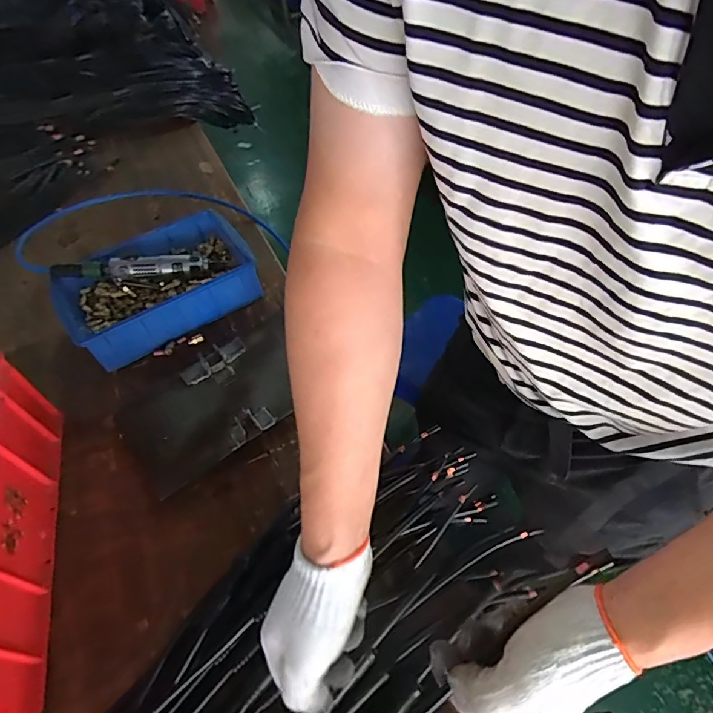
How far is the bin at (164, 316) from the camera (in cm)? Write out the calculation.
Edges: (66, 332), (245, 242)
Physical span ≈ 34.2 cm
Apparent span = sqrt((245 - 66)^2 + (332 - 242)^2) = 200 px
Focal length ≈ 480 px
Distance from the camera = focal length * physical span / apparent span = 480 * 34.2 / 200 = 82.1 cm
